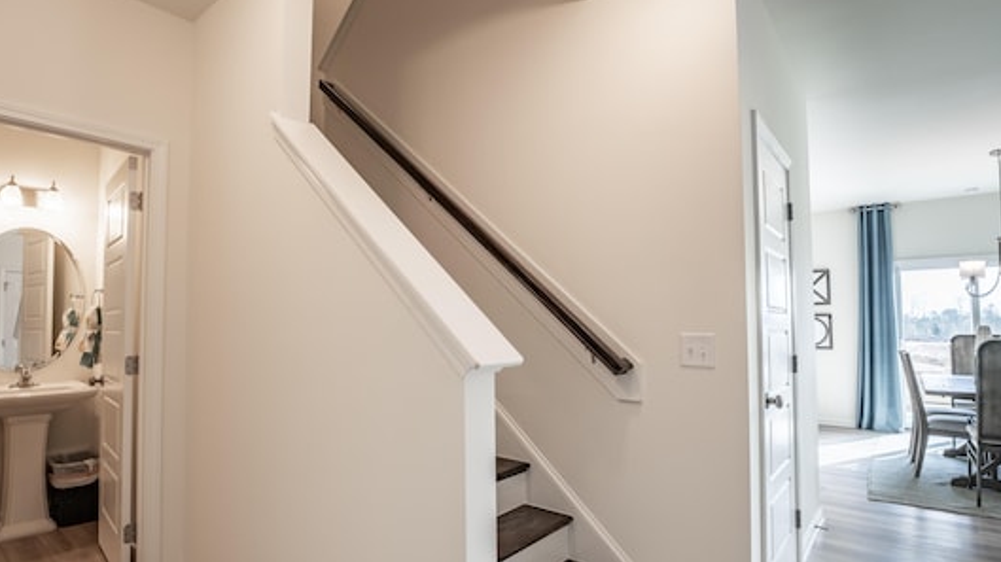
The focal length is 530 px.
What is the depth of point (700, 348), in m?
2.00
